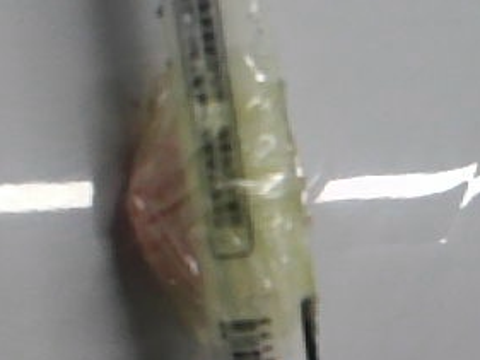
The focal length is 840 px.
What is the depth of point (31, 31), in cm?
12.5
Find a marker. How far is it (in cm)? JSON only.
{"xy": [246, 185], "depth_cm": 11.4}
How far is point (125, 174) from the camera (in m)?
0.134
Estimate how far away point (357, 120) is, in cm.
15.5
